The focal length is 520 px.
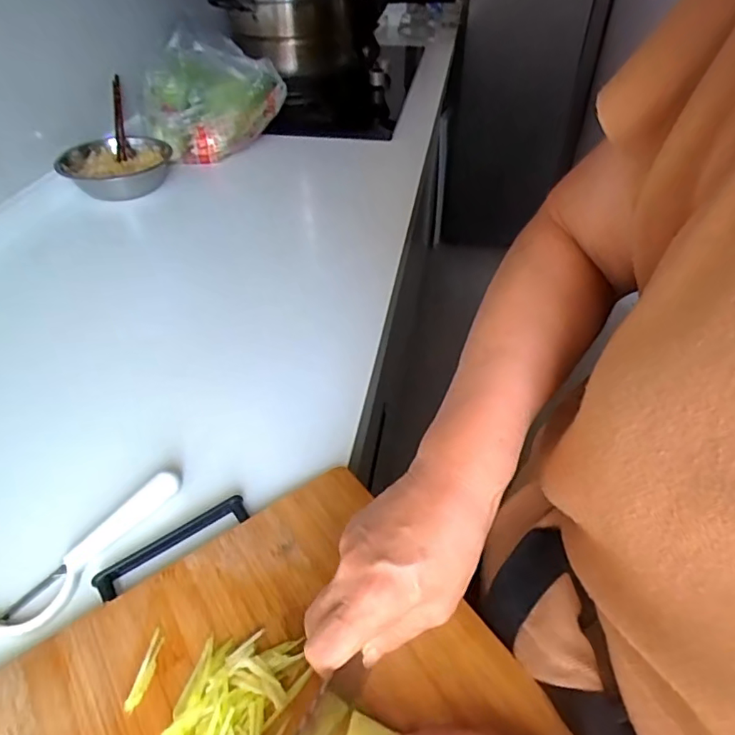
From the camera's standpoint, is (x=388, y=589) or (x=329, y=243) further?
(x=329, y=243)

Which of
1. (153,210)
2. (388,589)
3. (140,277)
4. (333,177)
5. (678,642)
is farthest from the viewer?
(333,177)

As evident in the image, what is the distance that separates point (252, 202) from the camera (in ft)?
3.41

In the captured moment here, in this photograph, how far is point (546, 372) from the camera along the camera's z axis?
296 mm

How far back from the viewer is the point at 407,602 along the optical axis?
254mm

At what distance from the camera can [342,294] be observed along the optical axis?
4.590 feet

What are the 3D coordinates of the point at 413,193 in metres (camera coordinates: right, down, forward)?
(0.118, -0.444, 1.336)

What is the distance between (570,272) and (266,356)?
3.745 ft

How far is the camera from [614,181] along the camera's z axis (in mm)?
283

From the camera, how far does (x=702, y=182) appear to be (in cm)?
20.5

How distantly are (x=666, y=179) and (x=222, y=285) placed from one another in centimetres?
105.7

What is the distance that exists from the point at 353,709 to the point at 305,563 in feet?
0.34

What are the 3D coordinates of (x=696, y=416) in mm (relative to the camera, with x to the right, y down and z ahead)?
(114, 17, 181)

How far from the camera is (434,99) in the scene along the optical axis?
1287mm

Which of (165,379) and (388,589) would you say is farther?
(165,379)

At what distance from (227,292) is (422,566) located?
3.400 feet

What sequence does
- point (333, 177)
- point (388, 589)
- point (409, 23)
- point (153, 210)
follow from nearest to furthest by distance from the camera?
point (388, 589) < point (153, 210) < point (333, 177) < point (409, 23)

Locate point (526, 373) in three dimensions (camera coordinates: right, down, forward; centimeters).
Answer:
(8.9, 0.3, 29.3)

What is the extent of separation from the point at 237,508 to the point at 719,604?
34.3 centimetres

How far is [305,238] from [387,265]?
0.29 metres

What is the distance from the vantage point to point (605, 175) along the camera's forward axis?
0.953 feet

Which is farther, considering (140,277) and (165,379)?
(165,379)

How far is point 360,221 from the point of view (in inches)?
50.55
